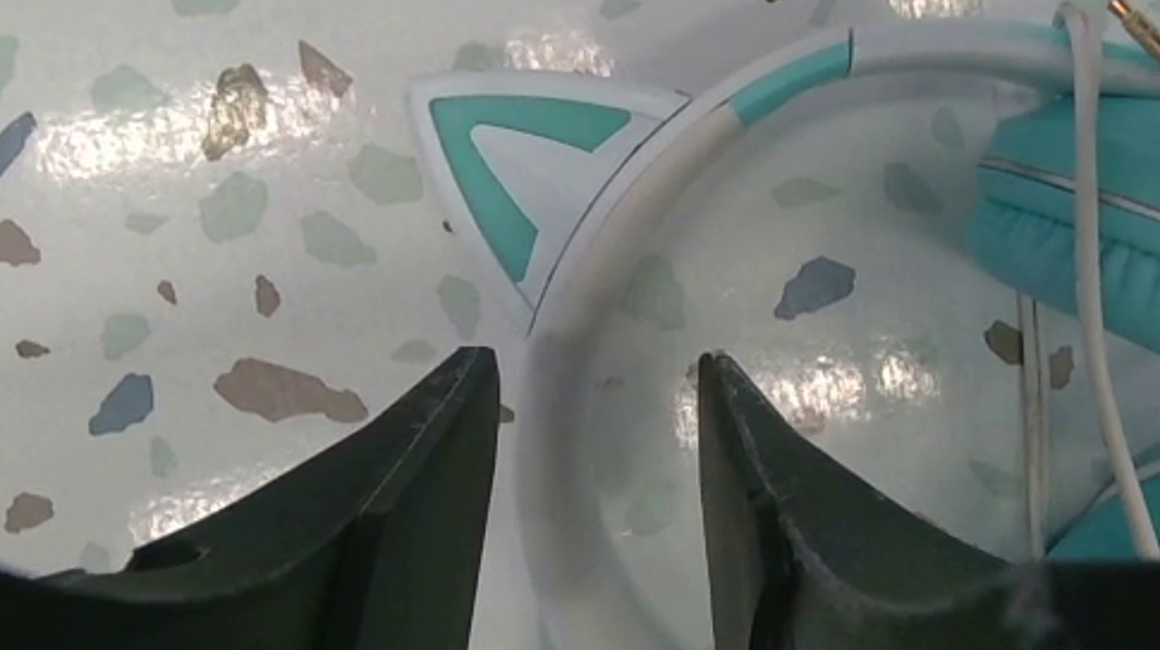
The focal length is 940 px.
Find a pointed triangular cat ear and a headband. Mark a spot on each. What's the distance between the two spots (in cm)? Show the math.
Pointed triangular cat ear: at (515, 178), depth ≈ 17.1 cm
Headband: at (587, 598), depth ≈ 18.7 cm
Difference in the image plane ≈ 8.5 cm
Depth difference = 18.7 − 17.1 = 1.6 cm
Straight-line distance = √(difference in the image plane² + depth difference²) = √(8.5² + 1.6²) = 8.6 cm
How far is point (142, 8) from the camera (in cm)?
19.0
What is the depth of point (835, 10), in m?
0.205
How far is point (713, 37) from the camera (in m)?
0.202
